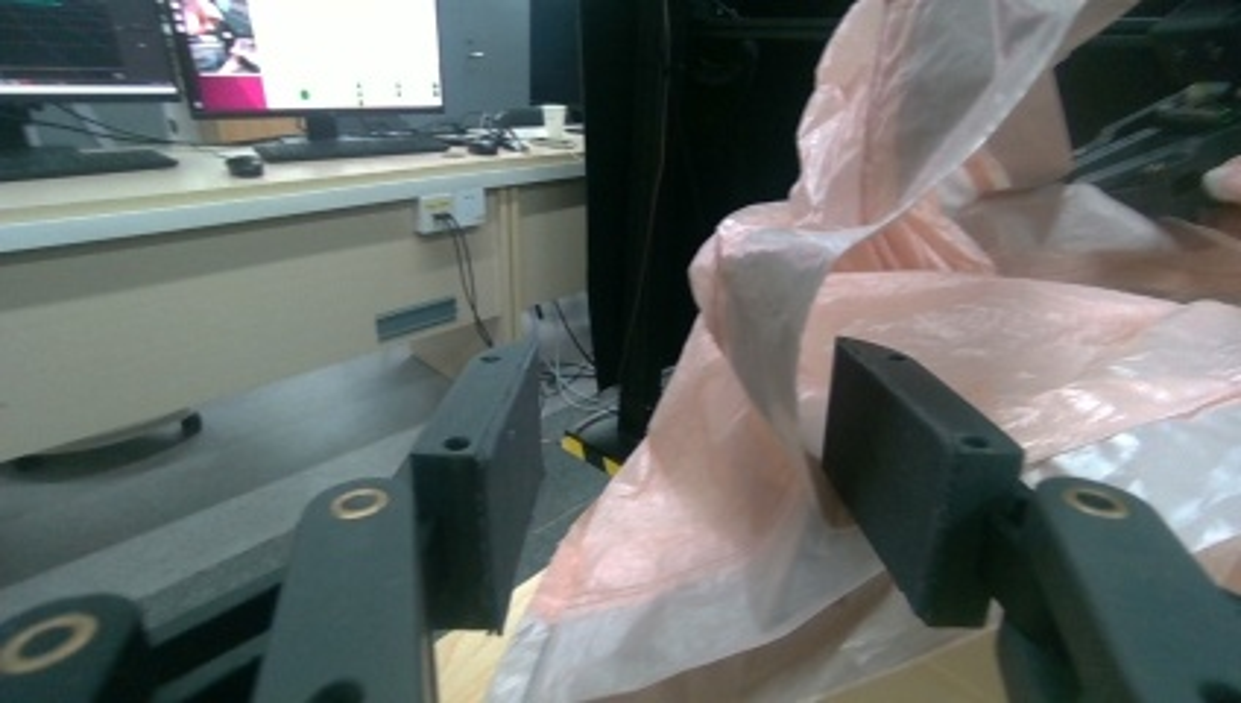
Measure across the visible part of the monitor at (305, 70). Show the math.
True size ≈ 59.8 cm
Edges: (182, 70), (440, 70)
Size in the image = 440 - 182 = 258 px
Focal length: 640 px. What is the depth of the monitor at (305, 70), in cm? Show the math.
Distance from the camera = focal length · true size / size in the image = 640 · 59.8 / 258 = 148.3 cm
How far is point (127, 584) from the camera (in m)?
1.242
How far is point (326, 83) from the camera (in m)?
1.542
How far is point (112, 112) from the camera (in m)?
1.494
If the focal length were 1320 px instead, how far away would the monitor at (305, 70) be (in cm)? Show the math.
Distance from the camera = focal length · true size / size in the image = 1320 · 59.8 / 258 = 306.0 cm
